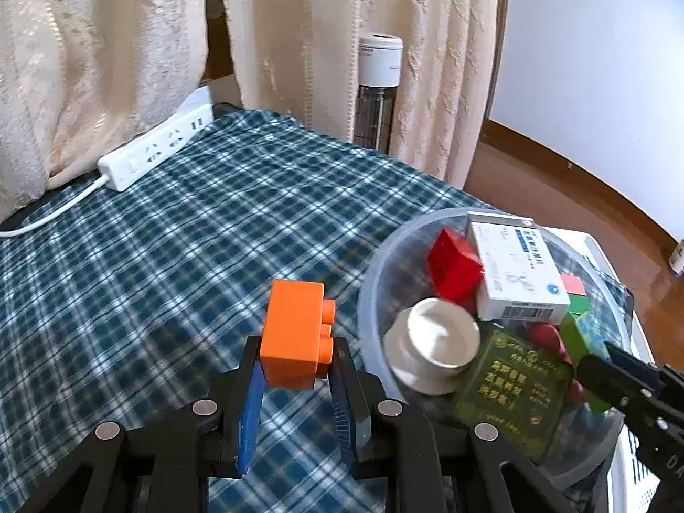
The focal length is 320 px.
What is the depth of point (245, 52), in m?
0.454
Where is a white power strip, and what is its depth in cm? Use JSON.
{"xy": [126, 165], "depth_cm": 33.9}
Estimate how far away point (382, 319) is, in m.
0.192
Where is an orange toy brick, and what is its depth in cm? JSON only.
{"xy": [295, 352], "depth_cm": 10.0}
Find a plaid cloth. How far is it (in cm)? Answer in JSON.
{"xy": [111, 312], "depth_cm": 22.6}
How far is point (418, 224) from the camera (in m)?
0.233
